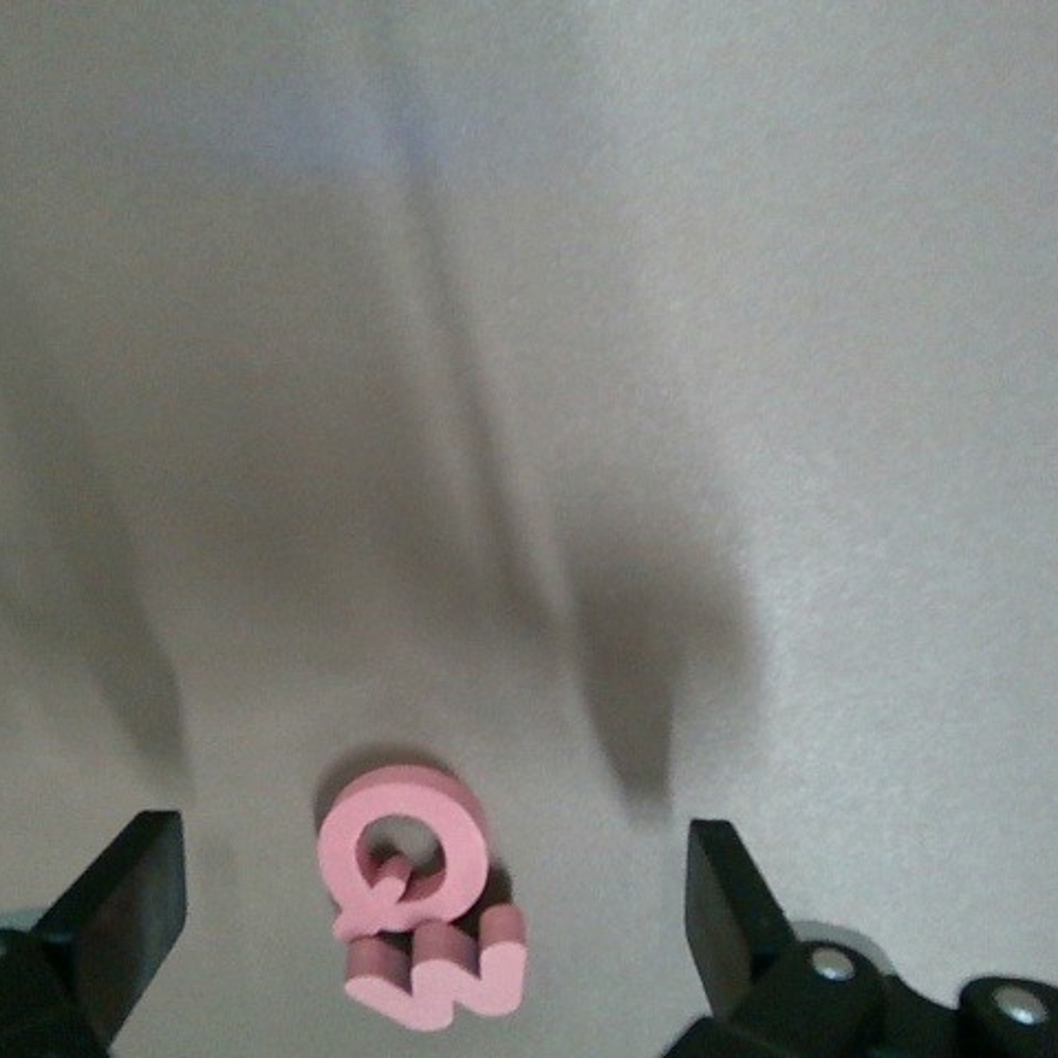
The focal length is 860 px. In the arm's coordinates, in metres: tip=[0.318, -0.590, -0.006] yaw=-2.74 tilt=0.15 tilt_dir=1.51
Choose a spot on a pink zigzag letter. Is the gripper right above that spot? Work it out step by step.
Pink zigzag letter: pixel (419, 990)
Where the gripper would land: (438, 861)
Offset right in the image ≈ -0.003 m
Offset up in the image ≈ -0.023 m
Image right, in the arm's axes = (cos(yaw), sin(yaw)) = (cos(-2.74), sin(-2.74)) = (-0.920, -0.391)
Image up, in the arm's axes = (-sin(yaw), cos(yaw)) = (0.391, -0.920)
Move = offset right × image right + offset up × image up = -0.003 × (-0.920, -0.391) + (-0.023) × (0.391, -0.920) = (-0.006, 0.022) m
New position = tip + move = (0.318, -0.590) + (-0.006, 0.022) = (0.312, -0.568) m
Distance to move = √((-0.006)² + 0.022²) = 0.023 m
Lined up (within 0.02 m)? 0.023 ≥ 0.02, so no
